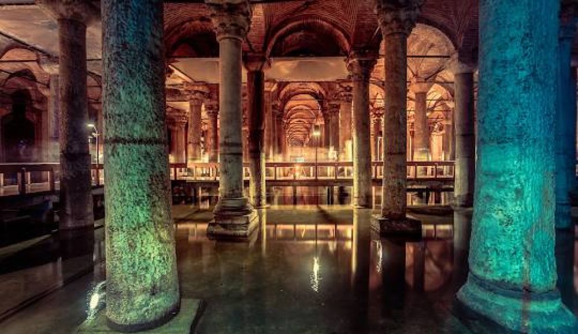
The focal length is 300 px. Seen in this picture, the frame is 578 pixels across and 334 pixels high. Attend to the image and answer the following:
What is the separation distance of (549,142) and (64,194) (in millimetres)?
8333

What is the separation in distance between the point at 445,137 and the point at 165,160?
22.9 metres

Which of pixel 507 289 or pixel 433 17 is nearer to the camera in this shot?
pixel 507 289

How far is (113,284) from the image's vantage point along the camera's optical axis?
2303 mm

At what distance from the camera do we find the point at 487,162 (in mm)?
2736

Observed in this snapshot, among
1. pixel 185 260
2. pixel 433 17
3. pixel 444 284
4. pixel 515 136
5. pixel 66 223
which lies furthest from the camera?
pixel 433 17

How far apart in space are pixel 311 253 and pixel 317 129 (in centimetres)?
2487

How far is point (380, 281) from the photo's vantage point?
12.3ft

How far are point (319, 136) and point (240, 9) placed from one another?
2375 cm

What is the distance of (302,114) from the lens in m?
32.5

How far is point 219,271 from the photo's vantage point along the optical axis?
4156 mm

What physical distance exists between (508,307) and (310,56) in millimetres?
10102

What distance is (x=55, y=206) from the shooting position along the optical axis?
936 centimetres

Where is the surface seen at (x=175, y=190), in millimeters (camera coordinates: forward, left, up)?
(13398, 5125, -1056)

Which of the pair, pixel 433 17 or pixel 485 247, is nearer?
pixel 485 247

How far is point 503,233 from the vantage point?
262cm

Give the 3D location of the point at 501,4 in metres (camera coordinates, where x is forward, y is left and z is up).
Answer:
(2.61, -1.87, 1.43)

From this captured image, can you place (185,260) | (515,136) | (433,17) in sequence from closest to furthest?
(515,136), (185,260), (433,17)

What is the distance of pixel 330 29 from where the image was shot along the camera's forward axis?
982 cm

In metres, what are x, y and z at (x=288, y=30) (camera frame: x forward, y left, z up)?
(10.11, 0.03, 4.63)

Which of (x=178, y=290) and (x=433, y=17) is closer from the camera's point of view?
(x=178, y=290)

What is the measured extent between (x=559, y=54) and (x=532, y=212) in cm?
658

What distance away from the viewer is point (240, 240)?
5.83 m
